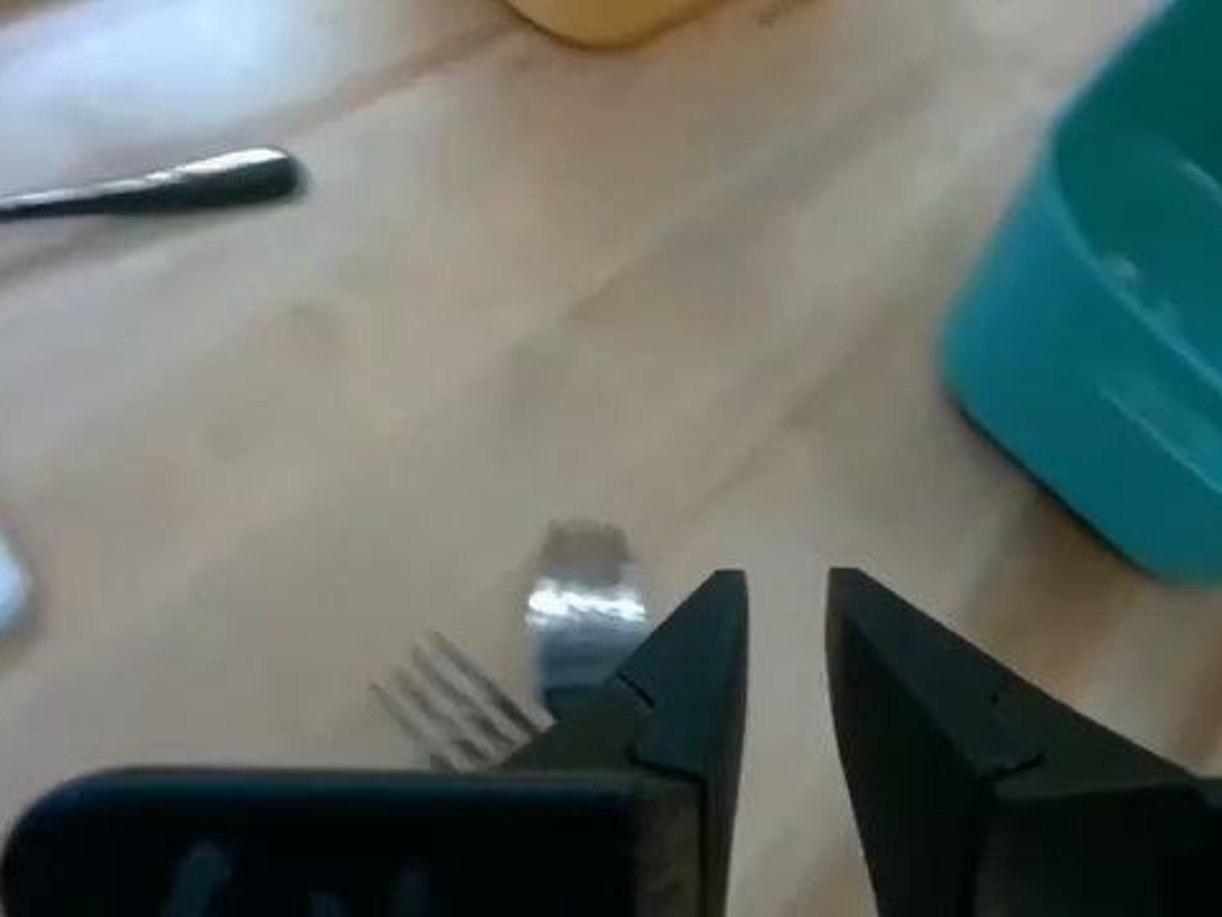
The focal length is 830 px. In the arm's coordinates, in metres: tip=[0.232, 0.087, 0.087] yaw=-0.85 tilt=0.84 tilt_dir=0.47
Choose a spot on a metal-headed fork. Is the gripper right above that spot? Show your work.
Metal-headed fork: at (586, 617)
Going straight down, the gripper lands at: (656, 724)
Gap right in the image ~ -0.018 m
Gap up in the image ~ 0.022 m
Image right, in the arm's axes = (cos(yaw), sin(yaw)) = (cos(-0.85), sin(-0.85)) = (0.660, -0.751)
Image up, in the arm's axes = (-sin(yaw), cos(yaw)) = (0.751, 0.660)
Move = gap right * image right + gap up * image up = -0.018 * (0.660, -0.751) + 0.022 * (0.751, 0.660) = (0.005, 0.028) m
Target = tip + move = (0.232, 0.087) + (0.005, 0.028) = (0.237, 0.115) m
Length of the move = sqrt(0.005**2 + 0.028**2) = 0.028 m
Lined up (within 0.02 m)? 0.028 >= 0.02, so no
